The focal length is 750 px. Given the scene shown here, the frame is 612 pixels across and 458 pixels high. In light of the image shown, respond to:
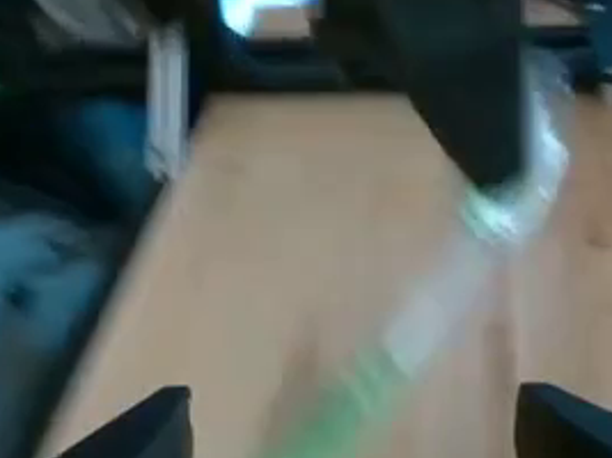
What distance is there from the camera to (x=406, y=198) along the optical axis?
0.487 meters

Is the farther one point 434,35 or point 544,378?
point 544,378

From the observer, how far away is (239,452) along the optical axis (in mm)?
347

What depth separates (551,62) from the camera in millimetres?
565

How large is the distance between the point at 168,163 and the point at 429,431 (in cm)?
28.9

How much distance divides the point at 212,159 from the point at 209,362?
0.197m

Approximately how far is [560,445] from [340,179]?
1.395 ft

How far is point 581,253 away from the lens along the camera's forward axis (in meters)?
0.429

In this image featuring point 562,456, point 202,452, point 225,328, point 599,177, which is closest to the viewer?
point 562,456

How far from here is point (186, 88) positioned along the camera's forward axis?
570mm

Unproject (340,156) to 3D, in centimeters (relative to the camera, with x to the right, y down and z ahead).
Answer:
(2.4, -5.0, 53.1)

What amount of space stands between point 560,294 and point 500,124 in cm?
25.3

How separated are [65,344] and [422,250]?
0.701 feet

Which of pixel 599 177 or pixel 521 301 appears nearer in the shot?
pixel 521 301

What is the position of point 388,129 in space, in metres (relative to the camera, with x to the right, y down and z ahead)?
(0.060, -0.072, 0.553)

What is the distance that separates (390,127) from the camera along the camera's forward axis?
1.824 feet

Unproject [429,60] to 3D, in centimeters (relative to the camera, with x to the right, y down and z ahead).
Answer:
(2.9, -3.9, 17.8)

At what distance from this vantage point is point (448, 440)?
0.340m

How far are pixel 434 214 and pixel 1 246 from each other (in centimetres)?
160.0

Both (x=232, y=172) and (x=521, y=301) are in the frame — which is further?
(x=232, y=172)

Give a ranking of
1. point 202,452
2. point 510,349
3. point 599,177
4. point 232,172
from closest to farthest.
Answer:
1. point 202,452
2. point 510,349
3. point 599,177
4. point 232,172

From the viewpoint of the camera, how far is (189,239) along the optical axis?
476mm

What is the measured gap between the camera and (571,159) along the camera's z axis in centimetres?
50.1
